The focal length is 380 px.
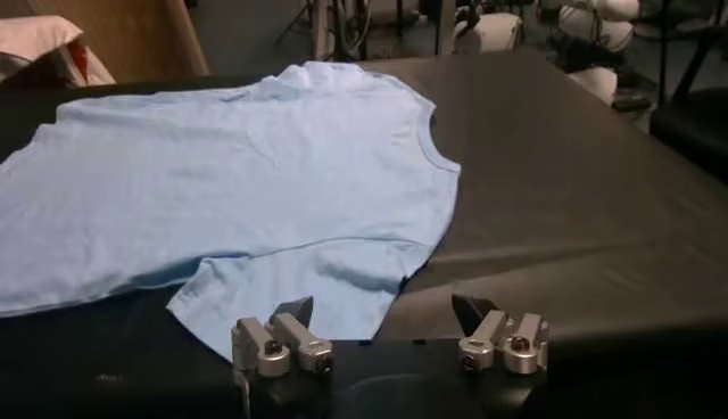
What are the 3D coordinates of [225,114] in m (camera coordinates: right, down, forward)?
(-0.214, -0.153, 0.569)

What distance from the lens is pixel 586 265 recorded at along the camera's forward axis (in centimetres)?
34.1

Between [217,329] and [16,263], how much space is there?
22.1 centimetres

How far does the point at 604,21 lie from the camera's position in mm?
1433

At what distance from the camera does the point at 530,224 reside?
1.255 ft

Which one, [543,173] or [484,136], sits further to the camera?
[484,136]

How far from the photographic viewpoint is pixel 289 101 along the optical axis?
1.960 ft

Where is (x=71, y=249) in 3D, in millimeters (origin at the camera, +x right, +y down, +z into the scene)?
(-283, 33, 355)

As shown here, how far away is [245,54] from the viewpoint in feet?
10.69

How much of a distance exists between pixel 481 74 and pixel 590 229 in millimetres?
406

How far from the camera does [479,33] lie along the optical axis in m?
1.76

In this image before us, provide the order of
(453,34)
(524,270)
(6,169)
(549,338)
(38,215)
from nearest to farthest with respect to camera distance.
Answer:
1. (549,338)
2. (524,270)
3. (38,215)
4. (6,169)
5. (453,34)

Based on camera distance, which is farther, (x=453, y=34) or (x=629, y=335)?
(x=453, y=34)

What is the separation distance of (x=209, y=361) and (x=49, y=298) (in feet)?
0.53

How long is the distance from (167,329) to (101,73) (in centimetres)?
130.0

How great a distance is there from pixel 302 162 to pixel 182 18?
130.6 cm

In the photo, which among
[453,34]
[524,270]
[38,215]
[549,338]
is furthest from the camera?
[453,34]

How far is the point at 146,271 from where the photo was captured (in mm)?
327

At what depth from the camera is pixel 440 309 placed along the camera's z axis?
30.7cm

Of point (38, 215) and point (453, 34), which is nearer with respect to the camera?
point (38, 215)

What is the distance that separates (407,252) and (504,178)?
6.99 inches

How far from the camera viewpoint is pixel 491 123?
1.790 ft

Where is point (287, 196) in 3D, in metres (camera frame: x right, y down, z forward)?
(-0.088, -0.021, 0.416)
